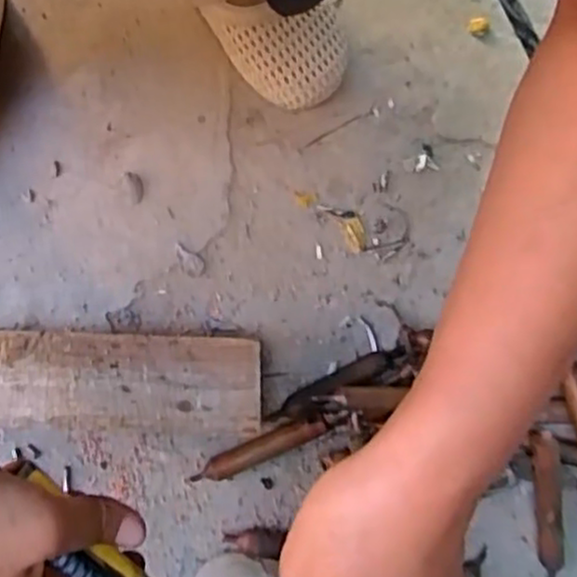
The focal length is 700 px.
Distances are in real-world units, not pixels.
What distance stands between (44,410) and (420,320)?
12.33 inches

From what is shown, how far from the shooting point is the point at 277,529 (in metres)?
0.60

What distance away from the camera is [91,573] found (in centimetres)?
33.4

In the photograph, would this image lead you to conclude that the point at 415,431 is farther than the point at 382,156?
No

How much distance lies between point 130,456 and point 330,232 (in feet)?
0.82

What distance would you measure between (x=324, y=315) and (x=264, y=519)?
0.17 m

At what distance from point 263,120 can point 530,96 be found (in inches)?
13.47

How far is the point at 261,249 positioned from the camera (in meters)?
0.61

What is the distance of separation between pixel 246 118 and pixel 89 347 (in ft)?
0.79

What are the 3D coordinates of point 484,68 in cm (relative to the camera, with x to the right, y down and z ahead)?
(17.6, -20.7, 64.8)

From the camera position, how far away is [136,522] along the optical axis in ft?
1.16

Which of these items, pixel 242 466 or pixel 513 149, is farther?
pixel 242 466

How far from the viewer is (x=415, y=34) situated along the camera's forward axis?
0.64 meters

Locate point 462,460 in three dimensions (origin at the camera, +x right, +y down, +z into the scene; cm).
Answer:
(6.0, 5.9, 28.4)

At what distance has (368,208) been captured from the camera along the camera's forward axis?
0.63 meters

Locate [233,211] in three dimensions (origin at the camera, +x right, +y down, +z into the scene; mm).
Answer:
(-51, -71, 606)

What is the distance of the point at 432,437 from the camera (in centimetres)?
28.6

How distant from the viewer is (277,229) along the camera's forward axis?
612 millimetres

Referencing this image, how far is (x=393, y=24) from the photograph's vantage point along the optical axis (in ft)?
2.09

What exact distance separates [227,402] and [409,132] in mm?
286
